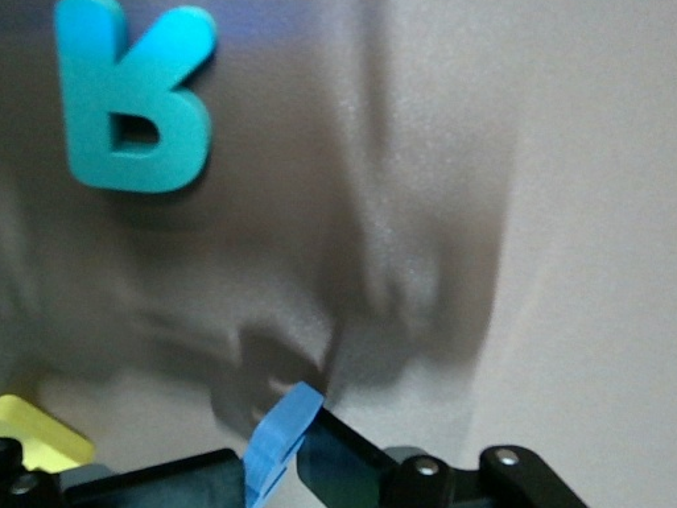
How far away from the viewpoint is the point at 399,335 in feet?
0.439

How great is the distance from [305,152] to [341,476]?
0.070 m

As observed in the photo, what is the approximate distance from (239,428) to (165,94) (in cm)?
8.7

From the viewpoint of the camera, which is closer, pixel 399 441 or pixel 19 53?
pixel 19 53

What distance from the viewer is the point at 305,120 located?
10.1 cm

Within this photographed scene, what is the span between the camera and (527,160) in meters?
0.110

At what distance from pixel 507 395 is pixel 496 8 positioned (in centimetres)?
10.4

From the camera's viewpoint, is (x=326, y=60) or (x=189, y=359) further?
(x=189, y=359)

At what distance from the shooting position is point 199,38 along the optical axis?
8.5 cm

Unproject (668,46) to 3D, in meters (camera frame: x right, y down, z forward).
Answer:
(0.064, -0.040, 0.100)

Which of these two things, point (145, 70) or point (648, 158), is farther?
point (648, 158)

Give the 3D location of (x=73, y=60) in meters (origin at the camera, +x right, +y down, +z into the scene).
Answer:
(-0.045, -0.033, 0.084)

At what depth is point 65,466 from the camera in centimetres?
13.9

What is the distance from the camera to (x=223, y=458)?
0.119 metres

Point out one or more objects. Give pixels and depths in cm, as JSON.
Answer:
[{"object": "blue lowercase letter", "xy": [280, 441], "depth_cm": 12.5}, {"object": "yellow letter", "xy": [29, 433], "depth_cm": 13.0}, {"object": "teal uppercase letter", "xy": [133, 94], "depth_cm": 8.8}]

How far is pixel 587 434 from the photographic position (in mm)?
163

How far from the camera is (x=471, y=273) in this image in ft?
0.411

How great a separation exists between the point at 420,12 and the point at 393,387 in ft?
0.315
